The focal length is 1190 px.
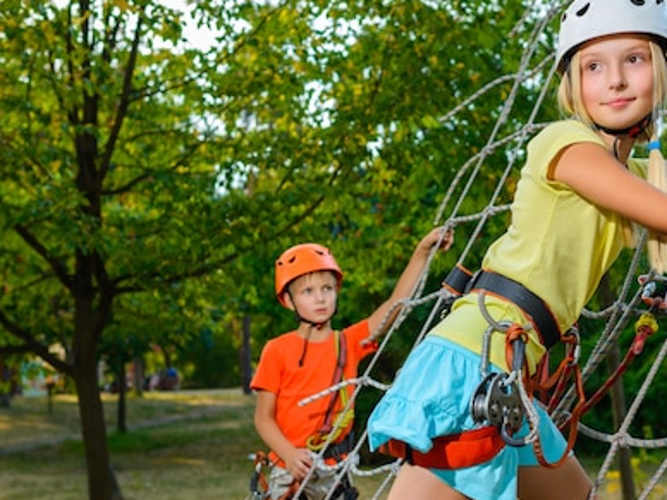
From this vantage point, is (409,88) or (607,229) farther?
(409,88)

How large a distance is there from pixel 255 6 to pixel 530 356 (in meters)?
5.18

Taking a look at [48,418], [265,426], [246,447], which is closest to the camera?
[265,426]

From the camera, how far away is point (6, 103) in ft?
21.3

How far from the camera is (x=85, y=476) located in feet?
42.8

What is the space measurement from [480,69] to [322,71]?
93cm

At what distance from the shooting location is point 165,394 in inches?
1144

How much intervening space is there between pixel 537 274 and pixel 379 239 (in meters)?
5.74

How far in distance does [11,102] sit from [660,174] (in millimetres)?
4942

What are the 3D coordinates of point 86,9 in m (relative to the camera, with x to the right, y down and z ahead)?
(-1.39, -1.36, 6.89)

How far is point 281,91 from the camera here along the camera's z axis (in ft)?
22.9

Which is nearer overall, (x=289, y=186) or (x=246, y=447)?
(x=289, y=186)

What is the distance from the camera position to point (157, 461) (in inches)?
576

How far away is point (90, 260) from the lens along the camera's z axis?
7.53 metres

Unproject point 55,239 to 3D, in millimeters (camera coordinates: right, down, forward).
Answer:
(-1526, -55, 6698)

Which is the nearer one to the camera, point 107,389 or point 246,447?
point 246,447

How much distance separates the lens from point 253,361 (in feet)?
105

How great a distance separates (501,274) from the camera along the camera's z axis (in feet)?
7.51

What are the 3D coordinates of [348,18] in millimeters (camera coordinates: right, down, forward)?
(84, -1316, 6817)

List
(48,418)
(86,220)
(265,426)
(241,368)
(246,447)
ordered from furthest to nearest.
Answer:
(241,368) → (48,418) → (246,447) → (86,220) → (265,426)

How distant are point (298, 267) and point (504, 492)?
5.56ft

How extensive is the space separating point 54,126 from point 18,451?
959cm

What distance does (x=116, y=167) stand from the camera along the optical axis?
8.12 meters
